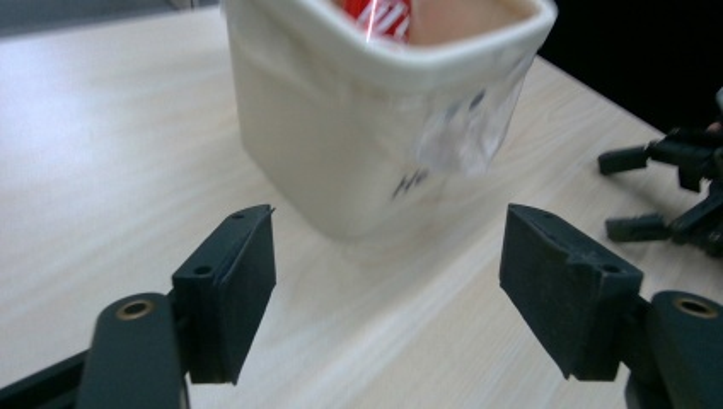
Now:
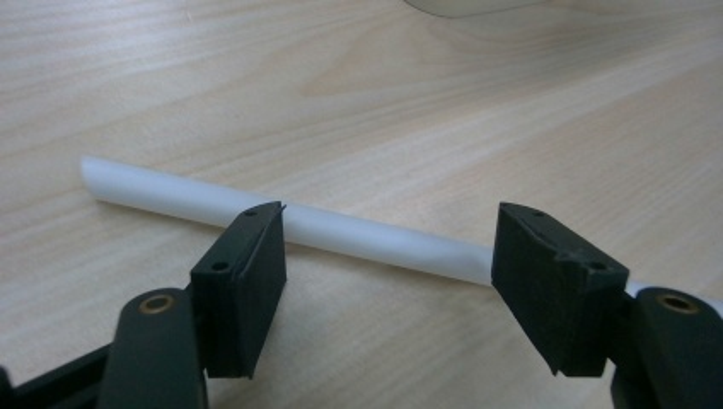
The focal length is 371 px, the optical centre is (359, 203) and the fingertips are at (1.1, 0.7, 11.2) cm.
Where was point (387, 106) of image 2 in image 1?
[324, 336]
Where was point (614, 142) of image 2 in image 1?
[476, 313]
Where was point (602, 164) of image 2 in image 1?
[470, 335]
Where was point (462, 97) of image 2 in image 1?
[373, 310]
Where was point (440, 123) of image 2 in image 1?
[361, 338]
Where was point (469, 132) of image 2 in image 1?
[380, 339]
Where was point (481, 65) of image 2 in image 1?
[382, 276]
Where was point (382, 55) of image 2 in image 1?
[315, 291]
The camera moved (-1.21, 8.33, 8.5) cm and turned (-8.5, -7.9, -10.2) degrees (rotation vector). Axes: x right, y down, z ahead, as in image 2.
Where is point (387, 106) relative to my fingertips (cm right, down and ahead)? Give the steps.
Match in image 1: (324, 336)
Lens distortion: small
With the camera's turn undone = (324, 336) rotated by (8.5, 7.9, 10.2) degrees = (358, 273)
Shift in y = 273 - 106 = 167 px
Pixels from centre = 273 - 203 = 70 px
Depth = (focal length * move down - pixels from centre * move ahead) / shift = (371 * 8.33 - 70 * 8.5) / 167 = (3090.43 - 595) / 167 = 2495.43 / 167 = 14.9 cm
Right of the camera = (x - centre x) * depth / focal length = (387 - 359) * 14.9 / 371 = 1.1 cm
Down from the camera = (y - centre y) * depth / focal length = (106 - 203) * 14.9 / 371 = -3.9 cm
Offset = (right, down, depth) - fingertips = (1.1, -3.9, 14.9) - (1.1, 0.7, 11.2) = (0.0, -4.6, 3.7) cm
Between the fingers? no
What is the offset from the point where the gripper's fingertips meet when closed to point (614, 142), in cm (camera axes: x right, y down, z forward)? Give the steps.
Match in image 1: (476, 313)
Lens distortion: small
With the camera's turn undone = (476, 313) rotated by (8.5, 7.9, 10.2) degrees = (512, 283)
Shift in y = 283 - 142 = 141 px
Pixels from centre = 283 - 203 = 80 px
Depth = (focal length * move down - pixels from centre * move ahead) / shift = (371 * 8.33 - 80 * 8.5) / 141 = (3090.43 - 680) / 141 = 2410.43 / 141 = 17.1 cm
Right of the camera ≈ 11.9 cm
Down from the camera ≈ -2.9 cm
Offset = (right, down, depth) - fingertips = (11.9, -2.9, 17.1) - (1.1, 0.7, 11.2) = (10.8, -3.6, 5.9) cm
Between the fingers? no
